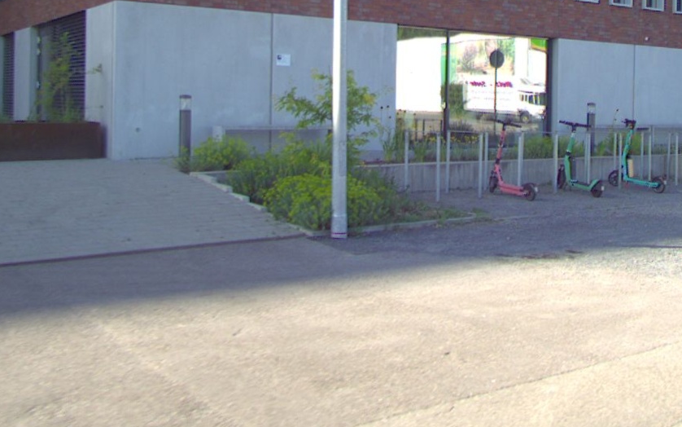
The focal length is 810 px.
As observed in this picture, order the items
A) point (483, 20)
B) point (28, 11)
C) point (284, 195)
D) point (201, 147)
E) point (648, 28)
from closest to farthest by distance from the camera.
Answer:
point (284, 195) < point (201, 147) < point (483, 20) < point (28, 11) < point (648, 28)

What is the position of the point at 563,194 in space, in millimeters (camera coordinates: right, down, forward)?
(3555, -289, 12808)

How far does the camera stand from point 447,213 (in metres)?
10.00

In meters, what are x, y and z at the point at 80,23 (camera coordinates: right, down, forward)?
(-5.13, -3.61, 15.81)

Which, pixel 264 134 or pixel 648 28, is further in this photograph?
pixel 648 28

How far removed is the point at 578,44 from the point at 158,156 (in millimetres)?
10954

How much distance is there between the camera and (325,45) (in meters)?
15.7

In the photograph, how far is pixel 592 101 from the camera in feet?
65.4

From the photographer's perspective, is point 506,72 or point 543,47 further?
point 506,72

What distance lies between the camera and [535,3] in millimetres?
18537

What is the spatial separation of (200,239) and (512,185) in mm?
6102

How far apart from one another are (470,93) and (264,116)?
29.1ft

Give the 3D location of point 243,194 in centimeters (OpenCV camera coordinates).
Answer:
(-121, -24, 1021)

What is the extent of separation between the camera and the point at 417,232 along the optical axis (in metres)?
9.05

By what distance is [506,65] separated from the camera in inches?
828

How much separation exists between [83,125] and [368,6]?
600 cm

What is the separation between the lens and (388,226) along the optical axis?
926 cm

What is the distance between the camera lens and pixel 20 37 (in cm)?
1996

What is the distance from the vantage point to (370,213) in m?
9.18

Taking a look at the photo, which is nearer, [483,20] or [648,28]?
[483,20]

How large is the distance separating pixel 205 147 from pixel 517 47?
11342mm

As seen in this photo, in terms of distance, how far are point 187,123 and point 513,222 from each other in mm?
6769

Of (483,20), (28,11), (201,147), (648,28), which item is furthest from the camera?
(648,28)
